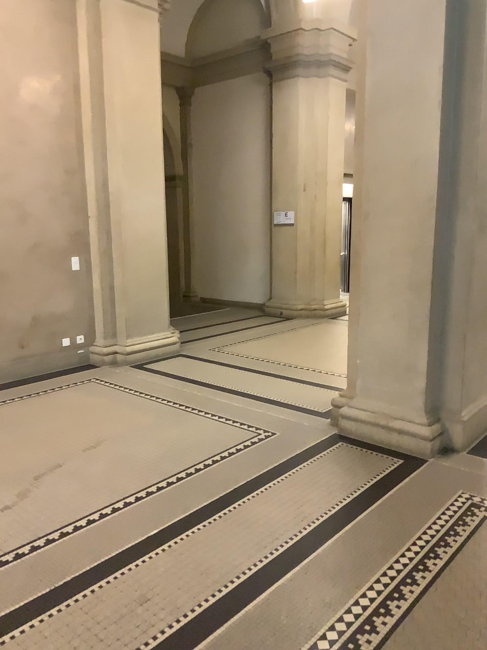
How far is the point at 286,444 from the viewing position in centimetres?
387

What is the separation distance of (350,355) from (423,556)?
1690 millimetres

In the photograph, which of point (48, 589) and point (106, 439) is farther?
point (106, 439)

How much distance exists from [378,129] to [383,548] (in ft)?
8.64

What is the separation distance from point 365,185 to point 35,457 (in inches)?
116

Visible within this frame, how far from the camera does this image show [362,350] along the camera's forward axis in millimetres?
3939

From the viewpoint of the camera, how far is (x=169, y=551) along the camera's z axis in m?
2.60

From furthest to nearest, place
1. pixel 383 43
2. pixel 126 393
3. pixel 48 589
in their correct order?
1. pixel 126 393
2. pixel 383 43
3. pixel 48 589

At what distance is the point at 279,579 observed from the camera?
93.2 inches

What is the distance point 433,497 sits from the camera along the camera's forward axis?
3057 millimetres

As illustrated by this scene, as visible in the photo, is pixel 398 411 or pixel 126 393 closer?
pixel 398 411

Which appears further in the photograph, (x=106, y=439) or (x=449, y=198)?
(x=106, y=439)

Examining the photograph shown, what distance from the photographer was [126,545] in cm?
264

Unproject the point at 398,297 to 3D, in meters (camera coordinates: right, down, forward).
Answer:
(1.08, -0.14, 3.73)

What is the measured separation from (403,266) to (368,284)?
291mm

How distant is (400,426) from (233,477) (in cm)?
127

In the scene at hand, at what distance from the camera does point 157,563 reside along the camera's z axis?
2500 millimetres

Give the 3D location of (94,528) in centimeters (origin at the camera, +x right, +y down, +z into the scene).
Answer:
(-78, 110, 281)

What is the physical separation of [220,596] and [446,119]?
10.1ft

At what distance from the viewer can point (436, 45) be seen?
10.9ft

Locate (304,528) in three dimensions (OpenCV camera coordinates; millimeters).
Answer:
(318, 1077, 2756)

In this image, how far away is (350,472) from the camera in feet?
11.1

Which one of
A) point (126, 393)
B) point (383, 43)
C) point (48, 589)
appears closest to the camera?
point (48, 589)
